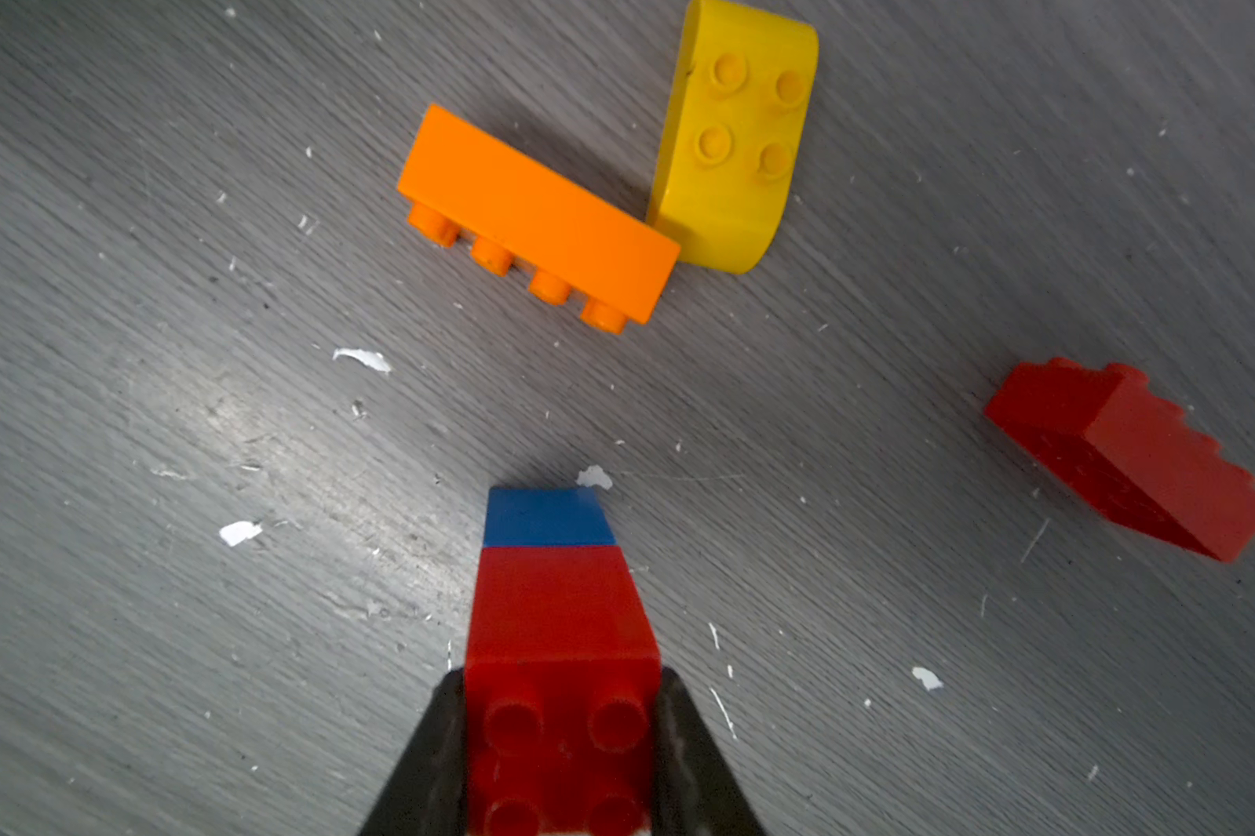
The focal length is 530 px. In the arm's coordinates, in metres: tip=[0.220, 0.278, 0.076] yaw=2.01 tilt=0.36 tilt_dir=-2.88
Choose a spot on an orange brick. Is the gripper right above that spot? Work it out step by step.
Orange brick: at (475, 185)
Going straight down, the gripper lands at: (569, 694)
Error right in the picture ≈ -0.019 m
Error up in the picture ≈ 0.091 m
Picture right, in the arm's axes = (cos(yaw), sin(yaw)) = (cos(2.01), sin(2.01)) = (-0.425, 0.905)
Picture up, in the arm's axes = (-sin(yaw), cos(yaw)) = (-0.905, -0.425)
Move = error right × picture right + error up × picture up = -0.019 × (-0.425, 0.905) + 0.091 × (-0.905, -0.425) = (-0.074, -0.056) m
New position = tip + move = (0.220, 0.278) + (-0.074, -0.056) = (0.146, 0.222) m
Distance to move = √((-0.074)² + (-0.056)²) = 0.093 m
Lined up (within 0.02 m)? 0.093 ≥ 0.02, so no
